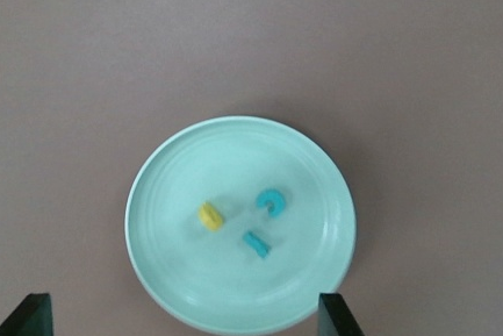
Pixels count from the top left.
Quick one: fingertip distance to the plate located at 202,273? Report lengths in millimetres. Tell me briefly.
Estimated at 260mm.
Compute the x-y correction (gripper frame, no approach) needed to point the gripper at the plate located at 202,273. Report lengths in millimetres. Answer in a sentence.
It's 2mm to the left and 89mm down in the gripper's frame.
